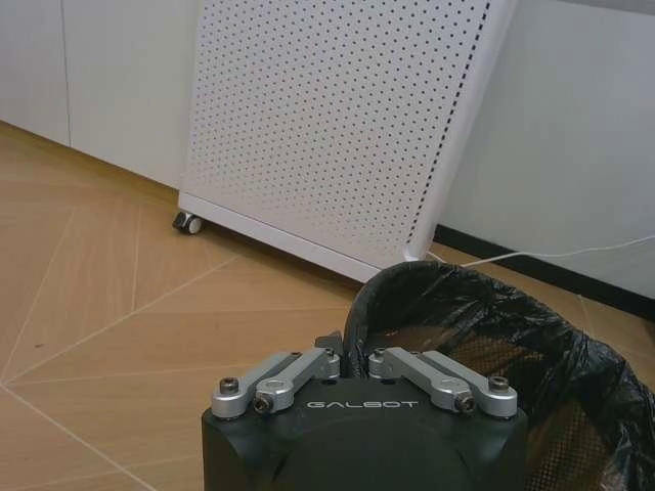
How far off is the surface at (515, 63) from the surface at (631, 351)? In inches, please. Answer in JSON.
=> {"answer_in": 29.9}
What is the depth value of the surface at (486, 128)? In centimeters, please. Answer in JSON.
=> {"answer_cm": 111.6}
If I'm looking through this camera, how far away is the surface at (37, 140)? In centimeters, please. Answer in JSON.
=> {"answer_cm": 128.8}
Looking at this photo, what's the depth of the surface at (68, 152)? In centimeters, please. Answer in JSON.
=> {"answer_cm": 125.1}
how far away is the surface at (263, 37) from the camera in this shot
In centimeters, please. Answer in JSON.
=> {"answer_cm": 73.0}
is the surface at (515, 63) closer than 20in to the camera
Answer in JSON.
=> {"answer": false}
